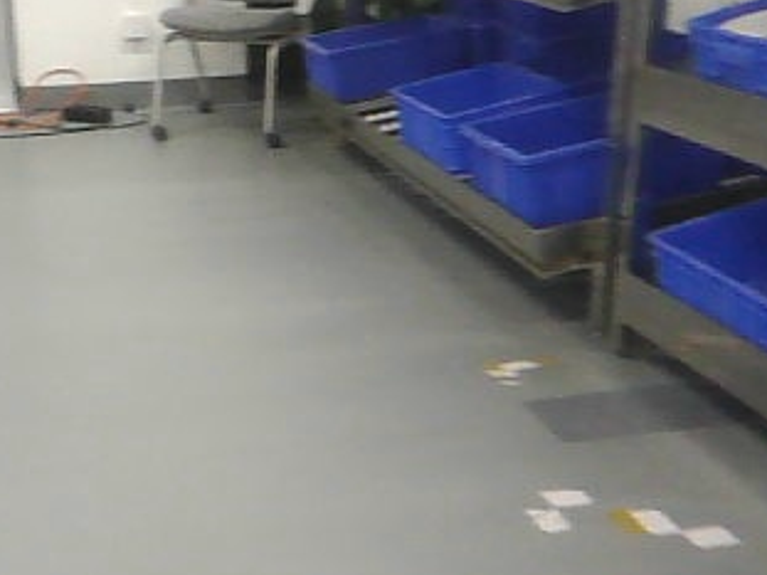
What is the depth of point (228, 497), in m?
1.98
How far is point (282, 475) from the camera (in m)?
2.12
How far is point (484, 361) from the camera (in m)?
2.54
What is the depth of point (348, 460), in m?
2.14
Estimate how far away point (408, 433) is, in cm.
221.2
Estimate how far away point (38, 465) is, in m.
2.10
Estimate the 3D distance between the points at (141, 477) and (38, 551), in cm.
24.5
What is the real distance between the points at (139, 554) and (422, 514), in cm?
45.5
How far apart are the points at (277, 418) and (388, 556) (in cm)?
54.0
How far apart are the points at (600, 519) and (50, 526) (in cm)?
88.0
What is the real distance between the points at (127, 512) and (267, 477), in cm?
26.5
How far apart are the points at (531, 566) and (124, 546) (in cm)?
61.5
